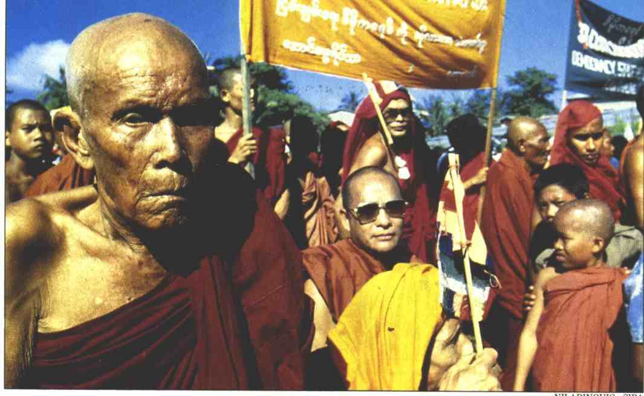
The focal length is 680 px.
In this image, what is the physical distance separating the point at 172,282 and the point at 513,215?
4097 mm

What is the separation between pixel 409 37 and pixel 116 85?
3.39m

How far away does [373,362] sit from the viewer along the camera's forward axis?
2.93m

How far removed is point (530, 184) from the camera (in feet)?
19.1

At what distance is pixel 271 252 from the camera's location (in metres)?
2.38

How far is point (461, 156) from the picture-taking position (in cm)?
688

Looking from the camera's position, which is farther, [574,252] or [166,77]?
[574,252]

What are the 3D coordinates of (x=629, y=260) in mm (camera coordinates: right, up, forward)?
(2075, -421, 4625)

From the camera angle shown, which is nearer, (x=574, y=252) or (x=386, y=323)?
(x=386, y=323)

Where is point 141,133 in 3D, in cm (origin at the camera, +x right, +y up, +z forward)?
(-54, 19, 204)

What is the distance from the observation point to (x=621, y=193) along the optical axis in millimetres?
5508

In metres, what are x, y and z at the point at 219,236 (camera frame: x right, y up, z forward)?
(-0.35, -0.13, 2.34)

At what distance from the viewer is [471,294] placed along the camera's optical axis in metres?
2.94

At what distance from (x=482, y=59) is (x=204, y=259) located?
3792 mm

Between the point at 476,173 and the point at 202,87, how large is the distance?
470 cm

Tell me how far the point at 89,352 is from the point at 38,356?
5.8 inches

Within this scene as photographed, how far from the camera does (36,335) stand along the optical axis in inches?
81.2

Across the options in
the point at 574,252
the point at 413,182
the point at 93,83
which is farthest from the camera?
the point at 413,182

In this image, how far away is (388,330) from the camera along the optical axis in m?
2.93

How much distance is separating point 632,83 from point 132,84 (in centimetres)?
670

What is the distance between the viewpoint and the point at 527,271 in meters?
5.48

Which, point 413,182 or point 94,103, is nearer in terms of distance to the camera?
point 94,103

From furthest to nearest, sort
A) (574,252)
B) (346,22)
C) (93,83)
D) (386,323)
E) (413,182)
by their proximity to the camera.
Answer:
(413,182) → (346,22) → (574,252) → (386,323) → (93,83)
